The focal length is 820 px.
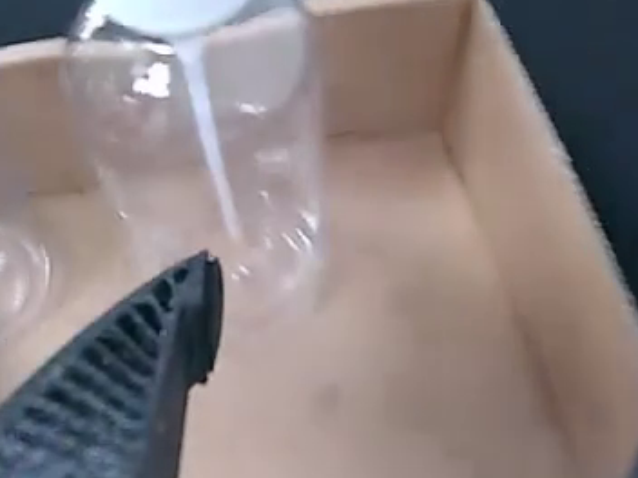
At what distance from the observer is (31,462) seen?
9.2 cm

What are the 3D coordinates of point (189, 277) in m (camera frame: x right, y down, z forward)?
(-0.019, 0.006, 0.120)

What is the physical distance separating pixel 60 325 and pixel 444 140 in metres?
0.107

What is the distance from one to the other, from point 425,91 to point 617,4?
0.070 metres

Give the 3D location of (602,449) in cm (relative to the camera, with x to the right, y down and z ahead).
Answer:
(5.7, 4.2, 17.1)

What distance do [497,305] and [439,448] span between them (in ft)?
0.117

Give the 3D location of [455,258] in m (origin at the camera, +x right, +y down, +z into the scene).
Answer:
(0.033, 0.005, 0.202)

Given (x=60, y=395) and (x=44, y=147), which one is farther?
(x=44, y=147)

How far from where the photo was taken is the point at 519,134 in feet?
0.563

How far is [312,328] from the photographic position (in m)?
0.197

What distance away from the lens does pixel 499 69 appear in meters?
0.174

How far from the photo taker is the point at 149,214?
0.157m

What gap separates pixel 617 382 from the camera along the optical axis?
6.18 inches

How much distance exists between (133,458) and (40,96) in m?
0.118

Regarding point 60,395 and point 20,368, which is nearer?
point 60,395

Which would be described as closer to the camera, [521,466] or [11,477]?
[11,477]

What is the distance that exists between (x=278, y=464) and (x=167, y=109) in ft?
0.294

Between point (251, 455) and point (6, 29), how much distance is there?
0.137 meters

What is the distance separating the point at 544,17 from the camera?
9.01 inches

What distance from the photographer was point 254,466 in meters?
0.187

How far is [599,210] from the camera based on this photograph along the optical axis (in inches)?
8.07
